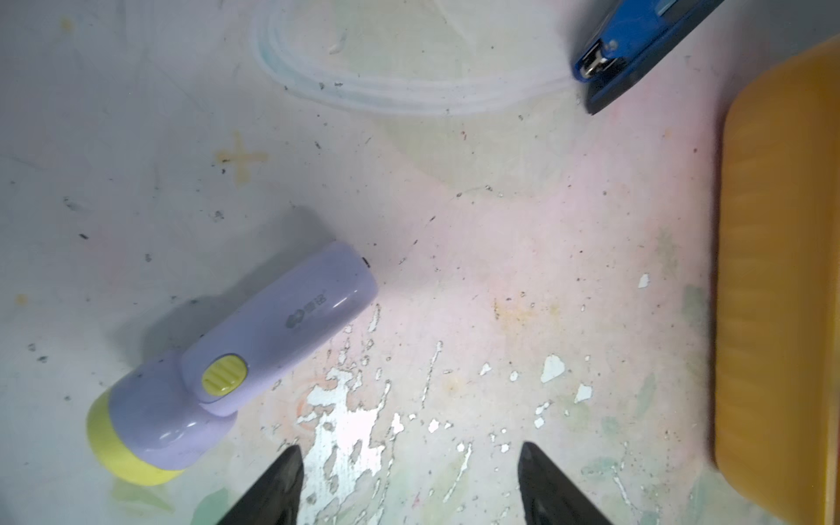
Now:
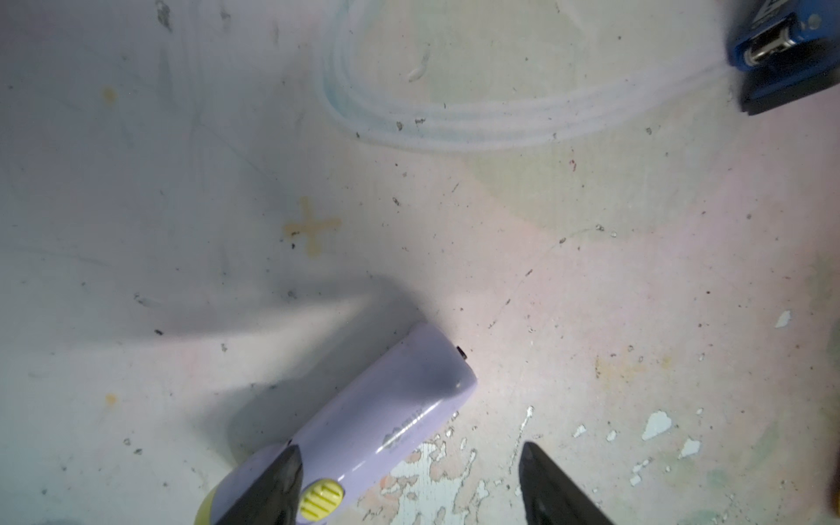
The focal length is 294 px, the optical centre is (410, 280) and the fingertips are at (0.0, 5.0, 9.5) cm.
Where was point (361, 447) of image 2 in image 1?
[265, 326]
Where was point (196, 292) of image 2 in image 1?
[126, 202]
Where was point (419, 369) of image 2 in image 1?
[326, 269]
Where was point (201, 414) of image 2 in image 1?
[117, 323]
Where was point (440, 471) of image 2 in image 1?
[357, 401]
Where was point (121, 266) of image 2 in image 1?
[54, 169]
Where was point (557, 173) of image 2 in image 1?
[451, 140]
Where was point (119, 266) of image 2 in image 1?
[52, 169]
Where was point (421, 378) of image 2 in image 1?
[328, 276]
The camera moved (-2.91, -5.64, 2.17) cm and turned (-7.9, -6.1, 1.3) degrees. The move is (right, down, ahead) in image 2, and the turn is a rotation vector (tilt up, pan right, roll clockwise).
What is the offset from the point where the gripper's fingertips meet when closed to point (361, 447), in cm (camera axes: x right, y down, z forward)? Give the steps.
Match in image 1: (265, 326)
Lens distortion: small
With the camera's turn undone = (265, 326) rotated by (7.9, 6.1, -1.3) degrees = (304, 287)
Disparity in y = 287 - 447 = -160 px
Pixels from centre = 287 - 280 = 7 px
Depth = (focal length × move down - pixels from centre × move ahead) / disparity = (294 × (-5.64) - 7 × 2.17) / (-160) = (-1658.16 - 15.19) / (-160) = -1673.35 / (-160) = 10.5 cm
Right of the camera ≈ -1.8 cm
Down from the camera ≈ 5.6 cm
Offset = (right, down, depth) - fingertips = (-1.8, 5.6, 10.5) - (0.0, 5.0, 9.5) = (-1.8, 0.6, 1.0) cm
Would the fingertips close on that exact spot? maybe
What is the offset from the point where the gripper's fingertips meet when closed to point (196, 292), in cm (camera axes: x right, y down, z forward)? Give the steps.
Match in image 1: (126, 202)
Lens distortion: small
With the camera's turn undone = (126, 202) rotated by (7.9, 6.1, -1.3) degrees = (169, 172)
Disparity in y = 172 - 292 = -120 px
Pixels from centre = 172 - 280 = -108 px
Depth = (focal length × move down - pixels from centre × move ahead) / disparity = (294 × (-5.64) - (-108) × 2.17) / (-120) = (-1658.16 - (-234.36)) / (-120) = -1423.8 / (-120) = 11.9 cm
Right of the camera = (x - centre x) × depth / focal length = (196 - 410) × 11.9 / 294 = -8.7 cm
Down from the camera = (y - centre y) × depth / focal length = (292 - 280) × 11.9 / 294 = 0.5 cm
Offset = (right, down, depth) - fingertips = (-8.7, 0.5, 11.9) - (0.0, 5.0, 9.5) = (-8.7, -4.5, 2.4) cm
Would the fingertips close on that exact spot? no
